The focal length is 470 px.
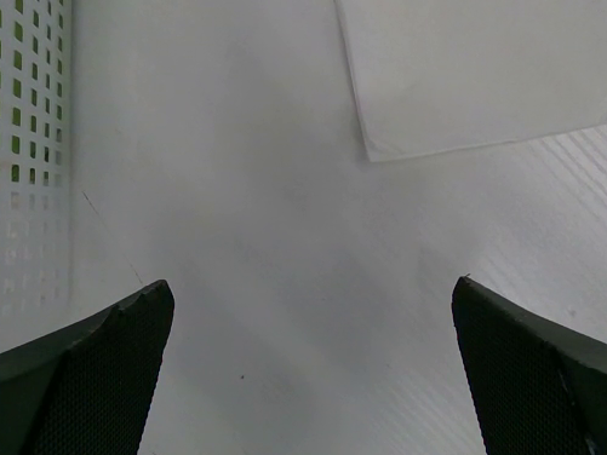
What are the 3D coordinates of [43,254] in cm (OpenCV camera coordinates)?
(-11.2, 1.2, 20.5)

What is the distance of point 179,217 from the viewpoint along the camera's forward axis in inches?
9.09

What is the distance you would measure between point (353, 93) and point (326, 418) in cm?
15.0

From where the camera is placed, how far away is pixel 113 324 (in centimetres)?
11.0

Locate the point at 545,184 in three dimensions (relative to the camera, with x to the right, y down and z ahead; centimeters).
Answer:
(10.4, -1.9, 20.0)

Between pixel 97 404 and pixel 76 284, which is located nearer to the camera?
pixel 97 404

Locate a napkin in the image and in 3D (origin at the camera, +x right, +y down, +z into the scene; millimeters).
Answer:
[505,38], at (88, -82, 202)

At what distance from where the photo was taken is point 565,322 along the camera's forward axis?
0.199 metres

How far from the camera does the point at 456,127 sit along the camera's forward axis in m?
0.207

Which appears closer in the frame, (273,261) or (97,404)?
(97,404)

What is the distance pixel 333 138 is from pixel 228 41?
0.069 meters

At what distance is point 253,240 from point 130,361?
111 mm

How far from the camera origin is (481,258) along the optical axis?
0.205 meters

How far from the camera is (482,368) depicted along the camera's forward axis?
0.125 m

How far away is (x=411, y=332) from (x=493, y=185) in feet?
0.244

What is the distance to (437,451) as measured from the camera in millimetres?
209

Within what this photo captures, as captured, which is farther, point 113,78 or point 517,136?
point 113,78

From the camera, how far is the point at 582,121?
0.197 meters
